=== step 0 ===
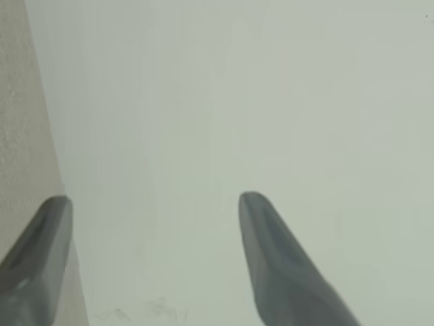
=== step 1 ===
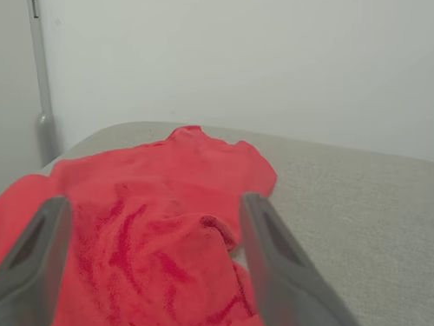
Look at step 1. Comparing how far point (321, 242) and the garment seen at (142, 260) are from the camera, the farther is point (321, 242).
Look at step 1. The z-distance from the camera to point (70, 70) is 81.8 cm.
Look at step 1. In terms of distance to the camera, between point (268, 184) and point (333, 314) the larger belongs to point (268, 184).
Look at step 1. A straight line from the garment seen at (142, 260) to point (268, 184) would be 17.0 cm long.
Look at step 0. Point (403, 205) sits 78.7 cm from the camera.
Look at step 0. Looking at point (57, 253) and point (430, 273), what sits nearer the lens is point (57, 253).
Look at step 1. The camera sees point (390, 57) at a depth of 65.7 cm.
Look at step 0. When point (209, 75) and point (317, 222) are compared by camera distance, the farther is point (317, 222).
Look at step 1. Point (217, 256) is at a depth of 28.0 cm.
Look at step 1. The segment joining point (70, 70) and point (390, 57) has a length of 56.8 cm.
